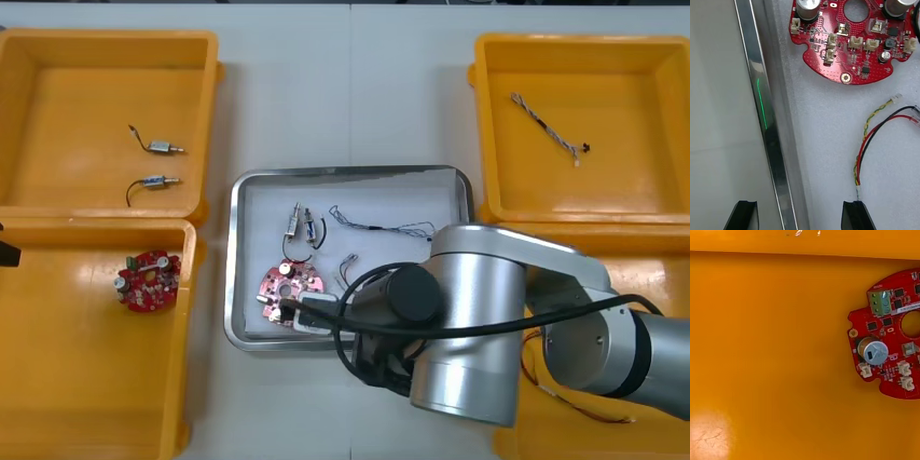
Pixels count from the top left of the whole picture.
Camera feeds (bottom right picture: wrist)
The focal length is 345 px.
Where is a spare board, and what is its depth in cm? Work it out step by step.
Location: (914, 332)
Edges: (911, 269), (911, 398)
Span in pixels = 398 - 269 = 129 px
True span ≈ 9.0 cm
Distance from the camera = focal length * true span / span in pixels = 345 * 9.0 / 129 = 24.1 cm
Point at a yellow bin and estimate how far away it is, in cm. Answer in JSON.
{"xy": [729, 362], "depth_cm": 24.7}
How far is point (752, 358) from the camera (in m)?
0.246
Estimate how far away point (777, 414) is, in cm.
26.2
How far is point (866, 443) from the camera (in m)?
0.273
